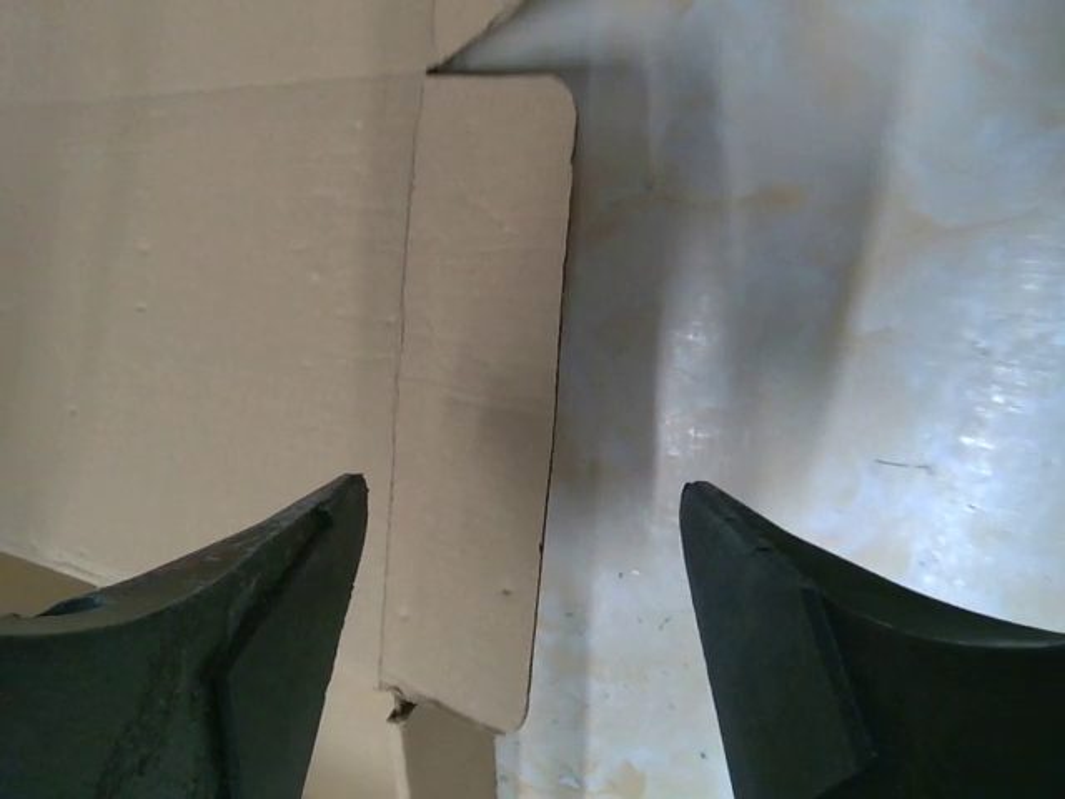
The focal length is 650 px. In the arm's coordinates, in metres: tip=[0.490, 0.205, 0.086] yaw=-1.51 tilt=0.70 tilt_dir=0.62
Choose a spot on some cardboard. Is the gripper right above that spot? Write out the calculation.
Cardboard: pixel (283, 245)
Where the gripper would land: (598, 417)
Gap right in the image ≈ -0.117 m
Gap up in the image ≈ 0.048 m
Image right, in the arm's axes = (cos(yaw), sin(yaw)) = (cos(-1.51), sin(-1.51)) = (0.061, -0.998)
Image up, in the arm's axes = (-sin(yaw), cos(yaw)) = (0.998, 0.061)
Move = gap right · image right + gap up · image up = -0.117 · (0.061, -0.998) + 0.048 · (0.998, 0.061) = (0.041, 0.120) m
Target = tip + move = (0.490, 0.205) + (0.041, 0.120) = (0.531, 0.325) m
Length of the move = √(0.041² + 0.120²) = 0.127 m
Lined up (within 0.02 m)? 0.127 ≥ 0.02, so no
